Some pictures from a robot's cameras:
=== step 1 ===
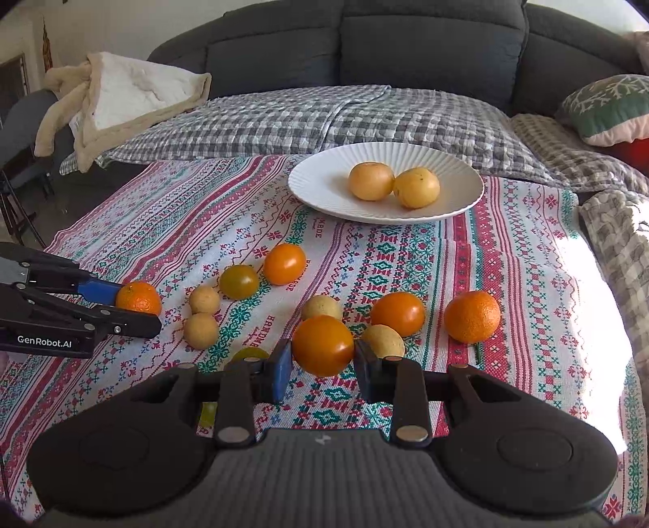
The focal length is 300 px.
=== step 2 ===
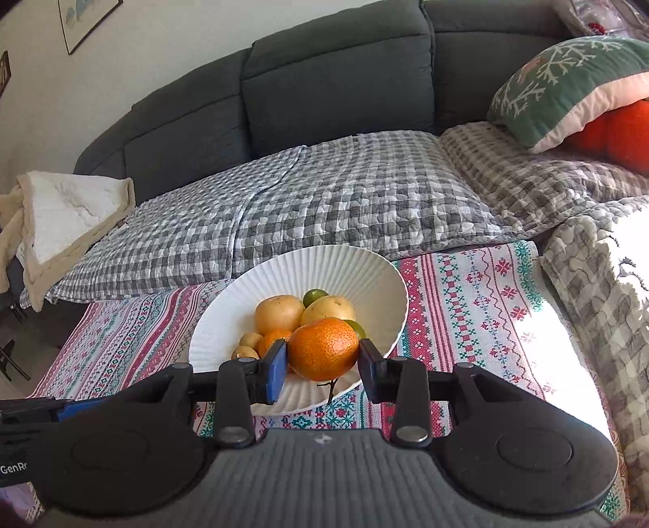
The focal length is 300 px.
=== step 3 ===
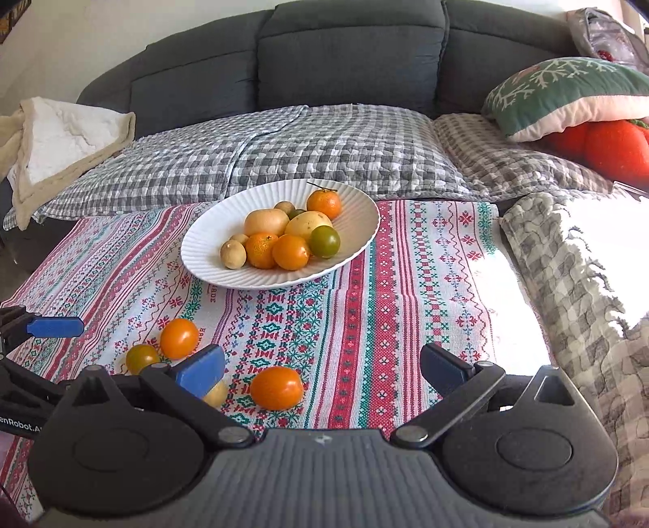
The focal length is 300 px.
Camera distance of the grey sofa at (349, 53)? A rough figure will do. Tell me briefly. 0.69 m, roughly.
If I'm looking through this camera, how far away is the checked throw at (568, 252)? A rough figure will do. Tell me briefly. 0.22 m or so.
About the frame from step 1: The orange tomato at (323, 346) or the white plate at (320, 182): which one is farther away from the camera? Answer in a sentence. That would be the white plate.
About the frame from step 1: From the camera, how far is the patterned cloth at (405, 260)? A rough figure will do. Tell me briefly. Somewhere near 0.25 m.
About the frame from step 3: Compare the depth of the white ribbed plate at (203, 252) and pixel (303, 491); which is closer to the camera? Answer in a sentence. Pixel (303, 491) is nearer the lens.
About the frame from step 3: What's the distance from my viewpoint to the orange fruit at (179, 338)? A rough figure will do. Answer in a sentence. It's roughly 0.23 m from the lens.
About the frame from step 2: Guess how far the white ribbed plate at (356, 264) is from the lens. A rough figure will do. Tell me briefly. Estimated at 0.31 m.
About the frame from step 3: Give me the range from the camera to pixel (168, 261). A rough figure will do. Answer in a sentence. It's about 0.33 m away.
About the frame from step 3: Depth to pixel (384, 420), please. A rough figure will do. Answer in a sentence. Its depth is about 0.17 m.
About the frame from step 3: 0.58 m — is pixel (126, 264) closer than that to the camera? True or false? True
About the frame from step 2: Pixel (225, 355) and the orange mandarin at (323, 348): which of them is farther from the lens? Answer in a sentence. I'd go with pixel (225, 355).
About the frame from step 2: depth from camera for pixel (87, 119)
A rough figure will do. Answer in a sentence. I'd estimate 1.07 m.
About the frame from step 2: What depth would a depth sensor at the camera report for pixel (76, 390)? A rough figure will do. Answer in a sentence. It's roughly 0.32 m from the lens.
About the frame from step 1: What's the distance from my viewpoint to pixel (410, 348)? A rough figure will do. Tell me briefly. Somewhere near 0.19 m.
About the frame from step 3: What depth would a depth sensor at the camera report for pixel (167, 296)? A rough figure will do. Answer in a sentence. Its depth is about 0.30 m.
